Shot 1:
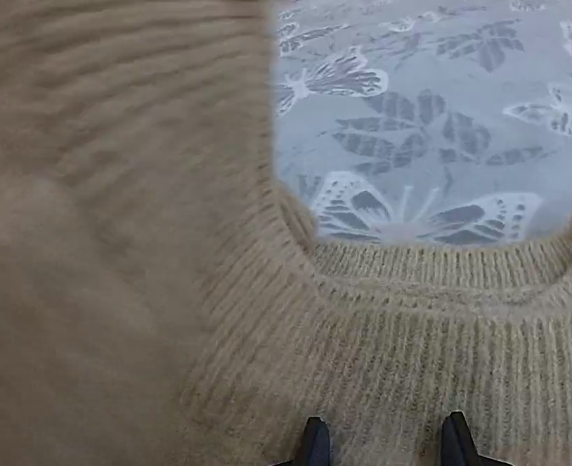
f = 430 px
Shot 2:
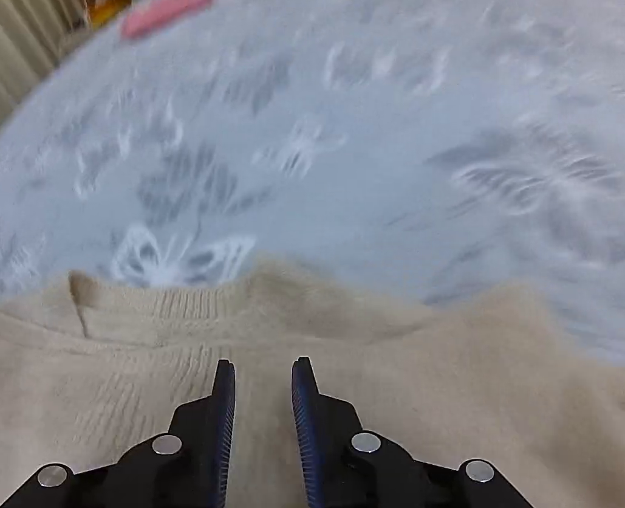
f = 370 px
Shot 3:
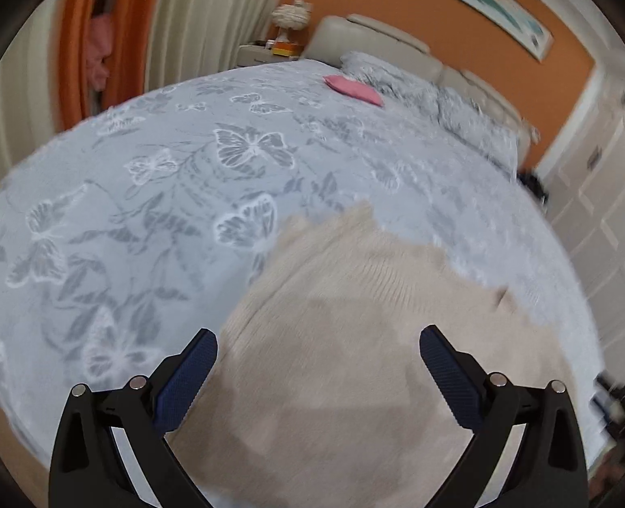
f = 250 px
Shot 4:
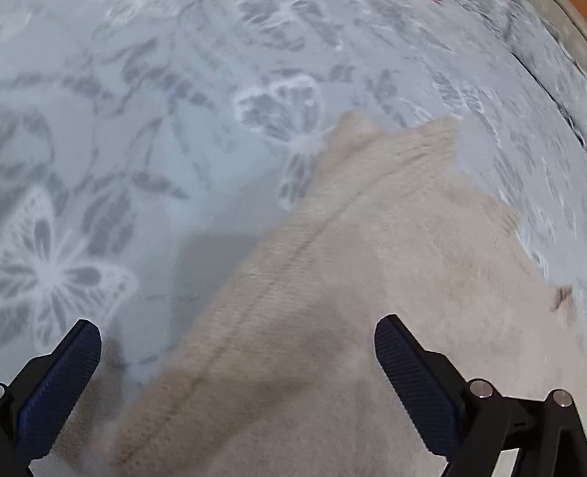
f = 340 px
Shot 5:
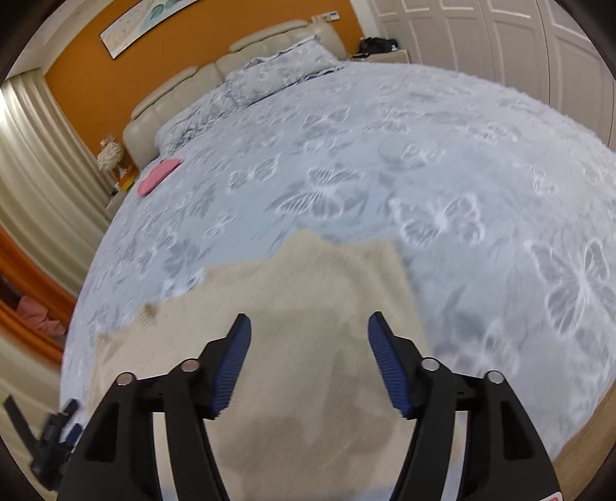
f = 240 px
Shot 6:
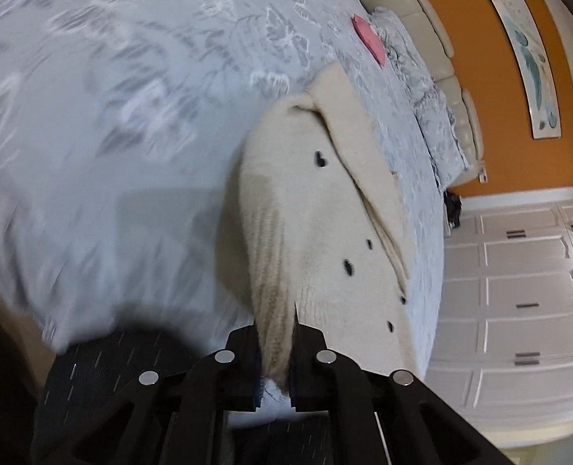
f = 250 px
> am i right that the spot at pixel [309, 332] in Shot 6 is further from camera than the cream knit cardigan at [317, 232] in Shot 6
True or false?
False
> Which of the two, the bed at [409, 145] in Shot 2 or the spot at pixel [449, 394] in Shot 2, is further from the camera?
The bed at [409, 145] in Shot 2
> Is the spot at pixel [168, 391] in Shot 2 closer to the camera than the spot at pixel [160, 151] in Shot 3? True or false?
True
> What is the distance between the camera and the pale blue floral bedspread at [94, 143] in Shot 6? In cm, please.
13.3 centimeters
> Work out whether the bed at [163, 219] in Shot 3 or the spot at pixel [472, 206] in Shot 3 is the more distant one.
The spot at pixel [472, 206] in Shot 3
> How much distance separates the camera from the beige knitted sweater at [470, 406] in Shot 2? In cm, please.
13.3 centimeters
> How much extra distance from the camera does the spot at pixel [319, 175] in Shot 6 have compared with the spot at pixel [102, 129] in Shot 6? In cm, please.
12.7 centimeters
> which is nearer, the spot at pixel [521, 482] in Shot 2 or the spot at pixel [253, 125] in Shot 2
The spot at pixel [521, 482] in Shot 2
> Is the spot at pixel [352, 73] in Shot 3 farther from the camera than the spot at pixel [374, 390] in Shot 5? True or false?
True
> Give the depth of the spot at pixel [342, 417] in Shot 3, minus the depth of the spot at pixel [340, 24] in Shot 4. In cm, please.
-19.0 centimeters
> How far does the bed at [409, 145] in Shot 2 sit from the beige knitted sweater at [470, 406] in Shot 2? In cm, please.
18.8 centimeters
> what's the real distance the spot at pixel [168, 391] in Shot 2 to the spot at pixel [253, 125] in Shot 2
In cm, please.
24.2 centimeters
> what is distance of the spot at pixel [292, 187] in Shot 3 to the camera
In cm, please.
29.7 centimeters
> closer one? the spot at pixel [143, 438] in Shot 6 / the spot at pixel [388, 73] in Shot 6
The spot at pixel [143, 438] in Shot 6
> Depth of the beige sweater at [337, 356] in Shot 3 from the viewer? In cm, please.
15.2 centimeters
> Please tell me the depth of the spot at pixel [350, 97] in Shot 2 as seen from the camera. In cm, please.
31.7 centimeters
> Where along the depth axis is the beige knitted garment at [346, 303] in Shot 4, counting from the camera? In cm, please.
13.1 centimeters
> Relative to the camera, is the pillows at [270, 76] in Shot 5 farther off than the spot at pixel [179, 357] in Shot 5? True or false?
True
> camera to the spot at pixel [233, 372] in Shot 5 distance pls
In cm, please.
8.3 centimeters
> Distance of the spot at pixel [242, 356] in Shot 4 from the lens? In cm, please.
10.6 centimeters
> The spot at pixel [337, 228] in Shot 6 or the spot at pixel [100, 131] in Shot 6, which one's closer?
The spot at pixel [100, 131] in Shot 6
